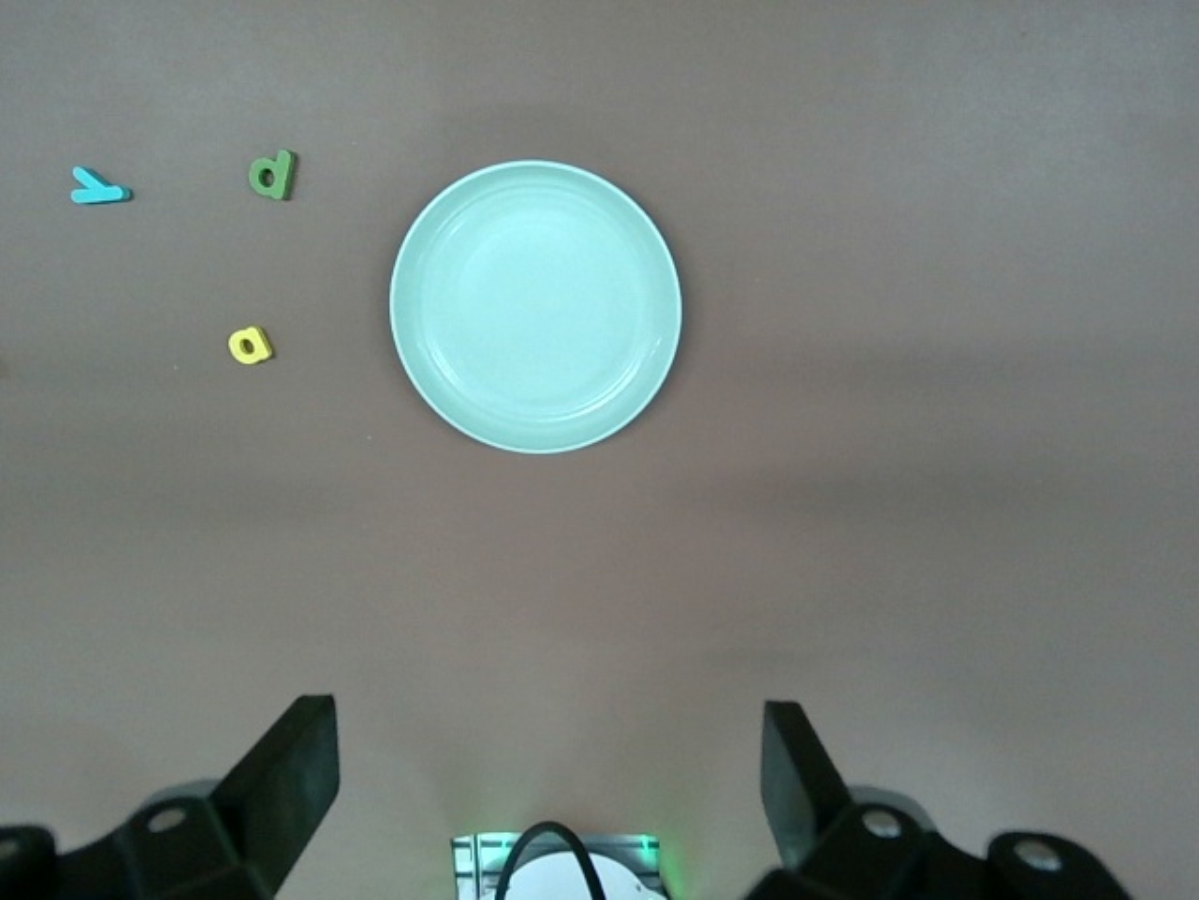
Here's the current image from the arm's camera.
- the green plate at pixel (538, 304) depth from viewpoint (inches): 20.2
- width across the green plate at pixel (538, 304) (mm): 198
